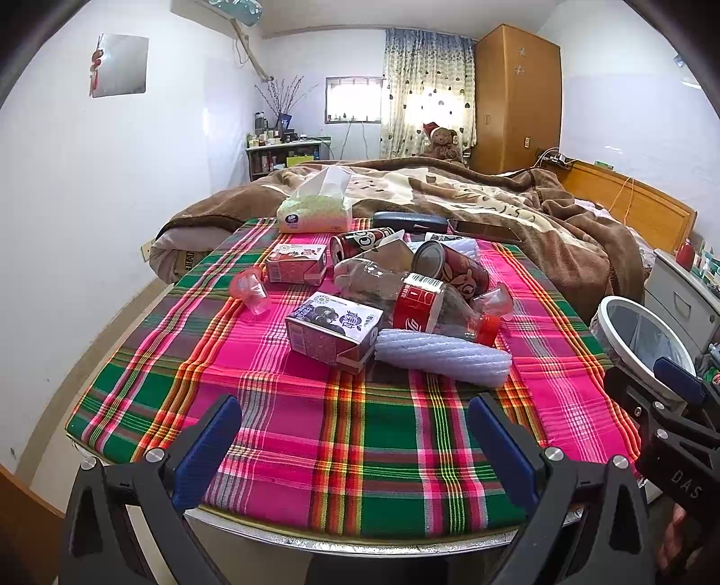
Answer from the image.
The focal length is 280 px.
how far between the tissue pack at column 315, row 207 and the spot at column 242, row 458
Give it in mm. Best guess: 432 mm.
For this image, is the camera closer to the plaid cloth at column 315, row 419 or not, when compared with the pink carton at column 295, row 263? Yes.
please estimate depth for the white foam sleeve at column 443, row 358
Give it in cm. It's 21 cm away.
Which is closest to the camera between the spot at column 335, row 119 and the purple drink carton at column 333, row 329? The purple drink carton at column 333, row 329.
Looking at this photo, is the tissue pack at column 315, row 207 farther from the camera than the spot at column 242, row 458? Yes.
